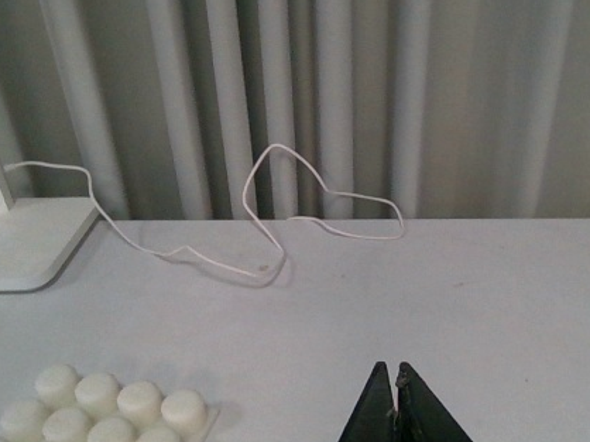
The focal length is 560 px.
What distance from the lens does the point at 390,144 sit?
0.604 meters

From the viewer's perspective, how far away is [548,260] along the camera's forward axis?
513mm

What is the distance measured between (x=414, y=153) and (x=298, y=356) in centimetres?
26.6

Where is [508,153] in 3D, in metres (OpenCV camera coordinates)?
(0.231, -0.073, 0.597)

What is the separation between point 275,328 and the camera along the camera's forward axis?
17.70 inches

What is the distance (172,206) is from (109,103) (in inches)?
5.15

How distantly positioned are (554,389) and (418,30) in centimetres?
33.8

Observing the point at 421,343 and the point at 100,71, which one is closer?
the point at 421,343

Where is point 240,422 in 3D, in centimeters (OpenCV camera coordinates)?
(-3.6, 13.3, 36.7)

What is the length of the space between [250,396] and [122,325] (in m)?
0.140

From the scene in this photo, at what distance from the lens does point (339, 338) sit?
43.4 cm

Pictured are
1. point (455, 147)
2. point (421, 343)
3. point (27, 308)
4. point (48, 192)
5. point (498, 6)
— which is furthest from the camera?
point (48, 192)

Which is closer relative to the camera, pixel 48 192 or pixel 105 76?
pixel 105 76

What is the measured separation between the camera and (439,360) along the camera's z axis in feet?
1.327

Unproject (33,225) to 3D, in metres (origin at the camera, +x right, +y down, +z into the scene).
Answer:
(-0.267, 0.005, 0.591)

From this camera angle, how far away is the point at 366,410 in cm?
8.2

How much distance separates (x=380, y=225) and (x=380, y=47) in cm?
17.8

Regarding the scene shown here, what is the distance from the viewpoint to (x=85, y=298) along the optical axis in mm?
501

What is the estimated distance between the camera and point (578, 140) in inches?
22.78

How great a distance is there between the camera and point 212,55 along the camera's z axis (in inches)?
21.96

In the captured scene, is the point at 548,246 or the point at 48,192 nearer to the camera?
the point at 548,246

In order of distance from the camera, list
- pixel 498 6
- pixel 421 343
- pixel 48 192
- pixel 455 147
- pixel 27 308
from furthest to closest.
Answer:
pixel 48 192 > pixel 455 147 > pixel 498 6 > pixel 27 308 > pixel 421 343

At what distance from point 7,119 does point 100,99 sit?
0.362ft
